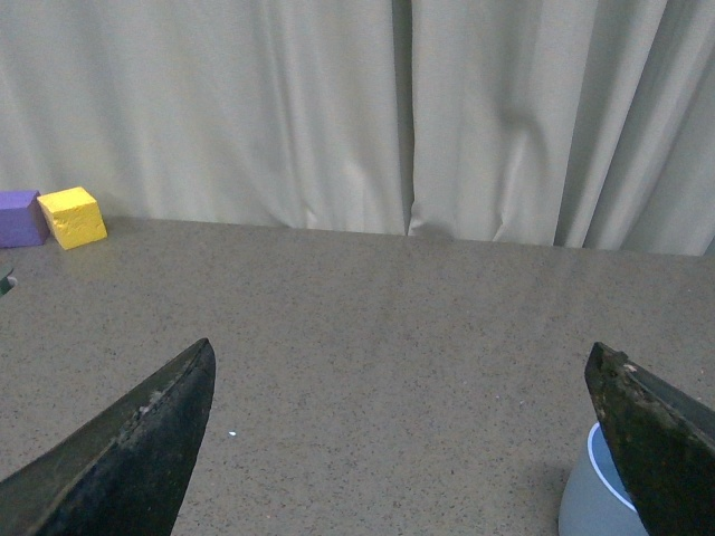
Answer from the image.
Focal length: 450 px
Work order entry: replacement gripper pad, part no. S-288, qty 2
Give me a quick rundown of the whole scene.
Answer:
A speckled grey-brown tabletop fills most of the view, with pale curtains hanging behind it. A couple of coloured blocks sit at the far left and a light blue cup-like container is at the lower right. Two dark gripper fingers come in from the bottom corners.
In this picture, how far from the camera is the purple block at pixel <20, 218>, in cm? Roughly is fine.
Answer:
60
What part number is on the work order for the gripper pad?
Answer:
S-288
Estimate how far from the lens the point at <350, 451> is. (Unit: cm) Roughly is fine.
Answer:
38
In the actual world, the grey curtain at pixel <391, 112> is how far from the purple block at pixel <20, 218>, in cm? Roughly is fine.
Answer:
52
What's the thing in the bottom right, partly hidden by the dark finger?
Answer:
It's a light blue, round, open-topped container that looks like a cup.
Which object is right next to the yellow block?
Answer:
A purple block is right beside it, on its left.
